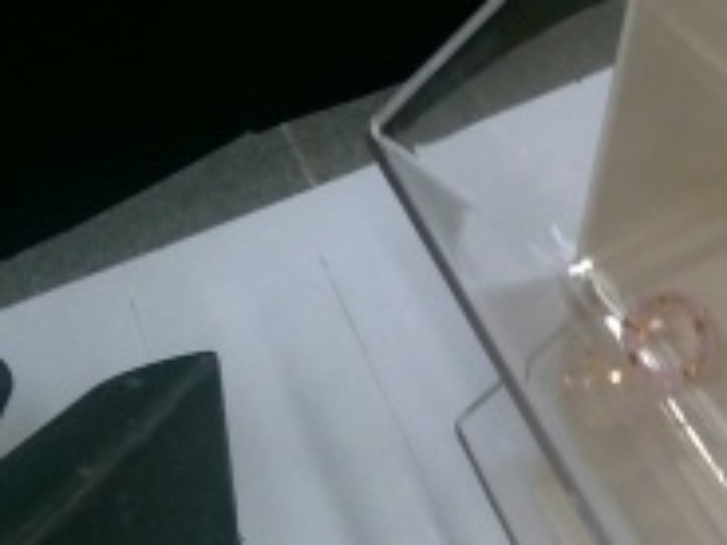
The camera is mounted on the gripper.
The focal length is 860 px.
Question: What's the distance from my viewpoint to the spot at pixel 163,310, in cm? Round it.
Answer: Its depth is about 45 centimeters.

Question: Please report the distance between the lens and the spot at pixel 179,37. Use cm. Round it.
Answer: Approximately 111 centimeters.

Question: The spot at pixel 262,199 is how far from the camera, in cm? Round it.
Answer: It's 127 centimeters away.

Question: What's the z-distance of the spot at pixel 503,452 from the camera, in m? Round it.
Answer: The spot at pixel 503,452 sits about 0.35 meters away.

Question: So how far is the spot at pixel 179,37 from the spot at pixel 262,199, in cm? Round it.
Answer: I'd say 25 centimeters.

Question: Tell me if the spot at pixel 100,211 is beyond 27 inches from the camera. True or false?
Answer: True

